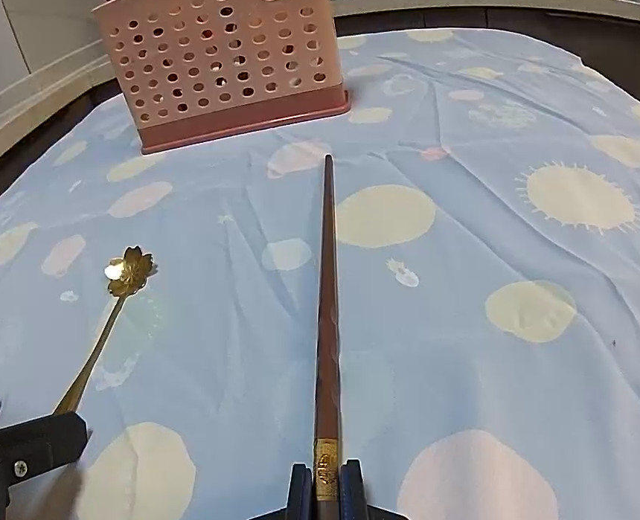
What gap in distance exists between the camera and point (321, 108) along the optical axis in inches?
14.34

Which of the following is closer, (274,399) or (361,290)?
(274,399)

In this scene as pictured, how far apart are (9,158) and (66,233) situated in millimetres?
488

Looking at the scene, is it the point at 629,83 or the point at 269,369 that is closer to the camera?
the point at 269,369

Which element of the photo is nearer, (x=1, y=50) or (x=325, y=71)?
(x=325, y=71)

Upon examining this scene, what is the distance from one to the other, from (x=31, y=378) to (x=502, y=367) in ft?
0.665

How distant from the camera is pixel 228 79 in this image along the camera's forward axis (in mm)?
347

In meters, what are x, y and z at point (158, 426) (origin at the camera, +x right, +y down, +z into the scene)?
(-0.057, 0.056, 0.147)

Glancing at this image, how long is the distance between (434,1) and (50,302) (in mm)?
811

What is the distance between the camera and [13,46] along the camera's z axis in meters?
0.792

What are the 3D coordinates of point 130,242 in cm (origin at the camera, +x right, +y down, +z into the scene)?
(-11.1, -1.4, 25.8)

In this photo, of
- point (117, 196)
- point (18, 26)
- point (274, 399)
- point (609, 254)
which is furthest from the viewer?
point (18, 26)

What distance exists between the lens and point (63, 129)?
0.773 meters

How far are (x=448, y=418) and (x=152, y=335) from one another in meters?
0.126

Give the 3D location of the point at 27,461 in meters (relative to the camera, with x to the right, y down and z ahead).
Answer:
(-0.093, 0.057, 0.113)

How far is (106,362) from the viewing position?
0.589 feet

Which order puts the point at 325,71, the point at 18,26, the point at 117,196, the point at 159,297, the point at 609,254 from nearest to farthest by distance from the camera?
the point at 609,254 < the point at 159,297 < the point at 117,196 < the point at 325,71 < the point at 18,26

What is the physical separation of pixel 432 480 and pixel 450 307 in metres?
0.071

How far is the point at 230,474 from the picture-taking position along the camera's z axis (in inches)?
5.00

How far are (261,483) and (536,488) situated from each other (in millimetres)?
80

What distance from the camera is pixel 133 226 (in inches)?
10.81

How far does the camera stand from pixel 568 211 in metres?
0.206

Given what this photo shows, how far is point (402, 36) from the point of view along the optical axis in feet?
1.876
